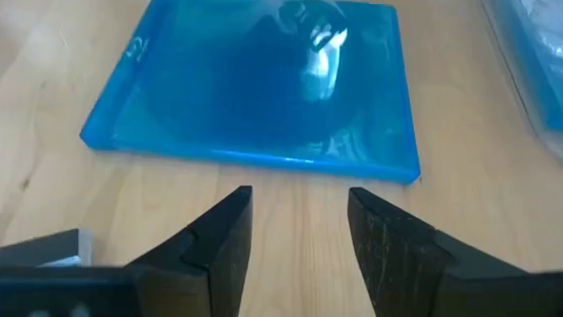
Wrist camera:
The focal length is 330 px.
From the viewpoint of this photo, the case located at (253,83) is 198 millimeters away.
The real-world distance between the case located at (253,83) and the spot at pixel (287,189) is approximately 72 millimeters.
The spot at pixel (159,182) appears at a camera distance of 166 millimeters.
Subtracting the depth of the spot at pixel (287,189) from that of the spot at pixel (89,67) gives 45 millimeters.
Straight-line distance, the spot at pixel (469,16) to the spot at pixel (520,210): 165 millimeters.
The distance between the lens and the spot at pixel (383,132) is 181 millimeters.
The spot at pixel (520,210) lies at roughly 164 millimeters from the camera.
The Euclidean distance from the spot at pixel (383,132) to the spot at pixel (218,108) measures 94 millimeters.
